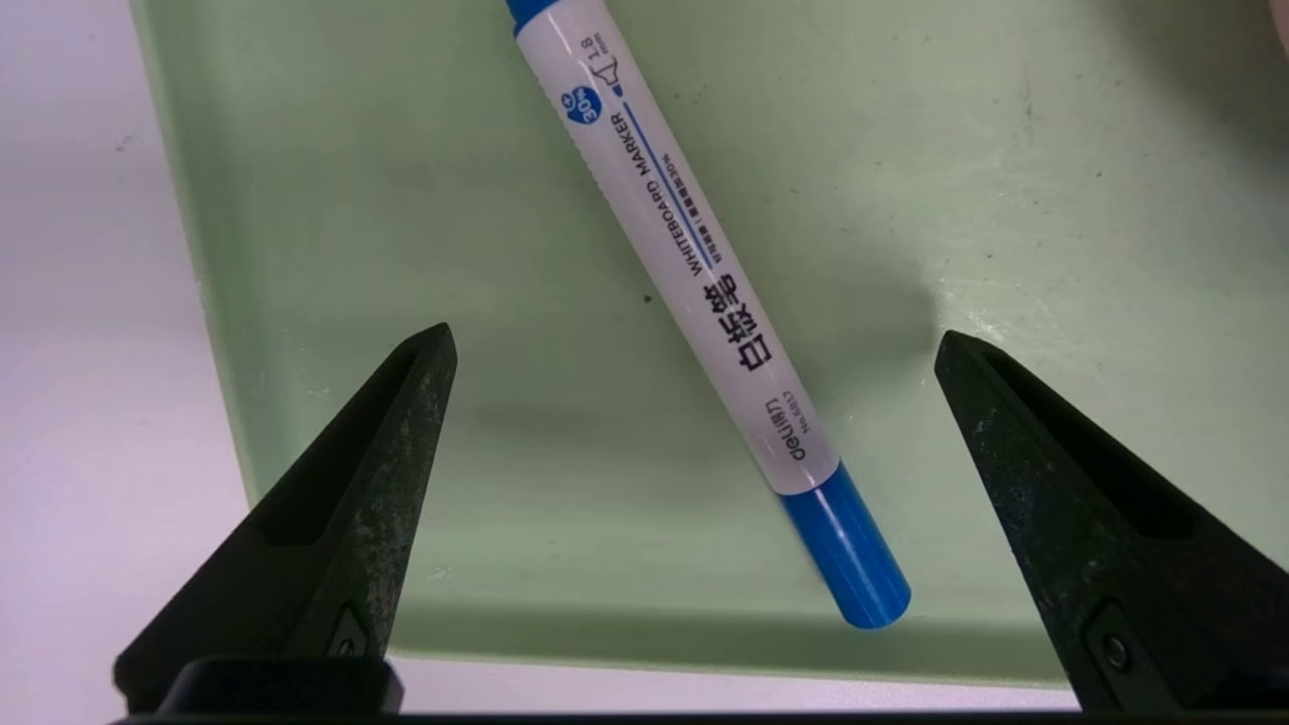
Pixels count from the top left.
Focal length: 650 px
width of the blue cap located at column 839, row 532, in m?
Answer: 0.015 m
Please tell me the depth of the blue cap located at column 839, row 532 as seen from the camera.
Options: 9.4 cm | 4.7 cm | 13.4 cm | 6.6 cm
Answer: 13.4 cm
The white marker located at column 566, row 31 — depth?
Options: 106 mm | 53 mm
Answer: 106 mm
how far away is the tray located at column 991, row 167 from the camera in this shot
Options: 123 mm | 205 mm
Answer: 123 mm
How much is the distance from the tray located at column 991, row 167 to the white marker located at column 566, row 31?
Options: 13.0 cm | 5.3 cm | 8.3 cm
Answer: 8.3 cm
